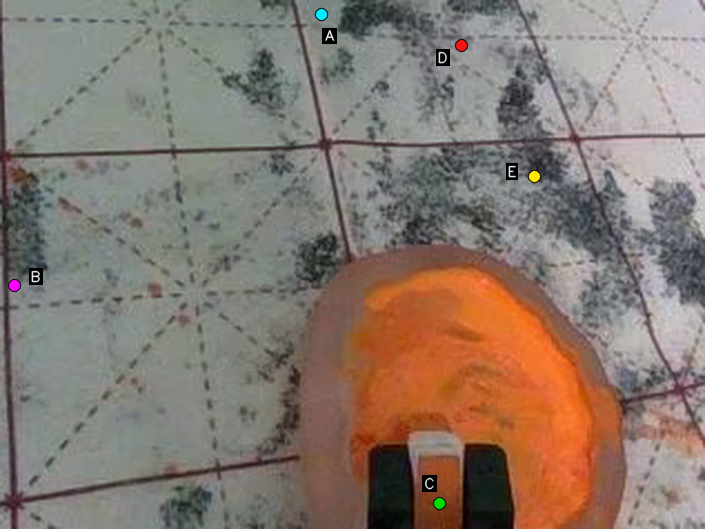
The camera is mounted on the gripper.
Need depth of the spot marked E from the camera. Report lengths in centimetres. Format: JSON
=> {"answer_cm": 30.8}
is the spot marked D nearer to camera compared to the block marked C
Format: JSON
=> {"answer": false}
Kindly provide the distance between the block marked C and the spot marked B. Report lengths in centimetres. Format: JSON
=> {"answer_cm": 14.2}
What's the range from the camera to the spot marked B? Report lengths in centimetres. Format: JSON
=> {"answer_cm": 24.1}
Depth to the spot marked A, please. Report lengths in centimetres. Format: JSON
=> {"answer_cm": 31.6}
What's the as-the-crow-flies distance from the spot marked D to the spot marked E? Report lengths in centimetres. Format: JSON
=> {"answer_cm": 6.2}
